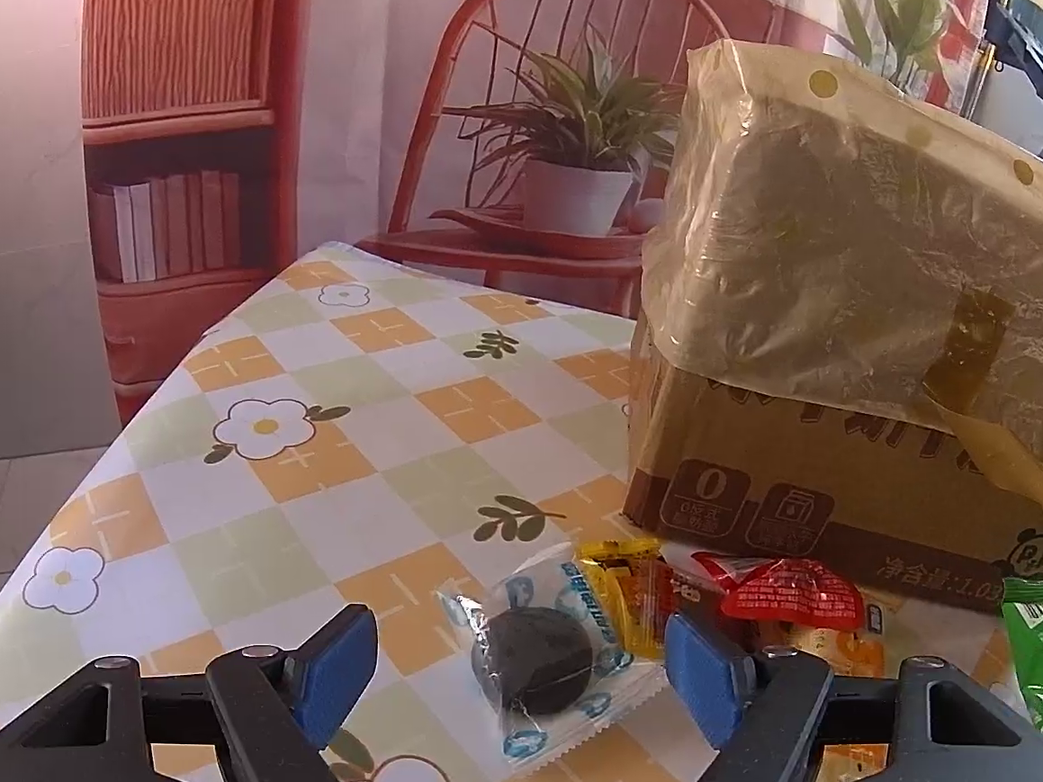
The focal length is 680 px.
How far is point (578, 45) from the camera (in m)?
0.608
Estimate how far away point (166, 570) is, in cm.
26.3
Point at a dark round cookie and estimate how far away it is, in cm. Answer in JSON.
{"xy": [532, 666], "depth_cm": 23.6}
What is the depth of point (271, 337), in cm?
42.6
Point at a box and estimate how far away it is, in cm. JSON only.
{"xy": [917, 365], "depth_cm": 24.3}
